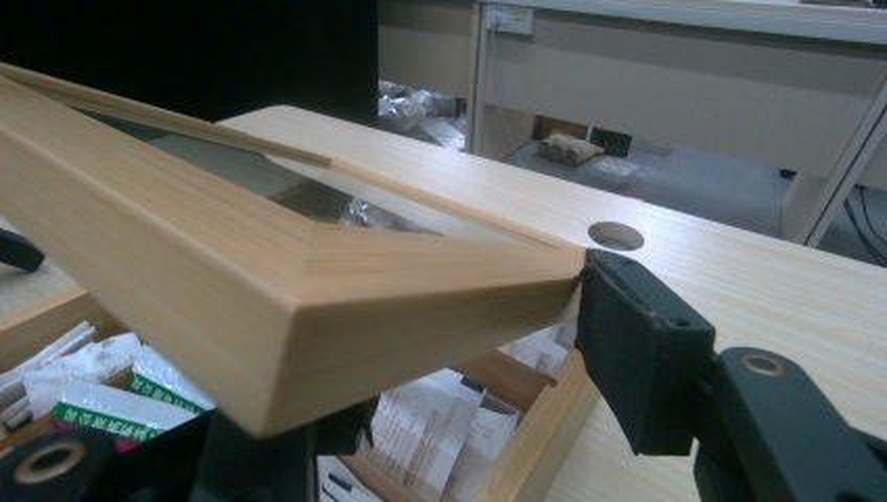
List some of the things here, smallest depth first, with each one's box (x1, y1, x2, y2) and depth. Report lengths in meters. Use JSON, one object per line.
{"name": "wooden box", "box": [0, 289, 598, 500], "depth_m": 0.171}
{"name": "white paper packet", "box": [23, 333, 140, 418], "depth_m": 0.173}
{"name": "green white packet", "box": [130, 345, 215, 414], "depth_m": 0.177}
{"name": "white paper packet", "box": [362, 370, 483, 502], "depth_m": 0.179}
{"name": "white paper packet", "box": [441, 402, 519, 502], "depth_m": 0.193}
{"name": "white paper packet", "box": [500, 324, 569, 374], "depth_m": 0.224}
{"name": "black monitor", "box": [0, 0, 379, 126], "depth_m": 1.027}
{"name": "clear plastic bag", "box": [379, 96, 427, 134], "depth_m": 2.250}
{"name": "clear plastic bag", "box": [410, 90, 458, 117], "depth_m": 2.343}

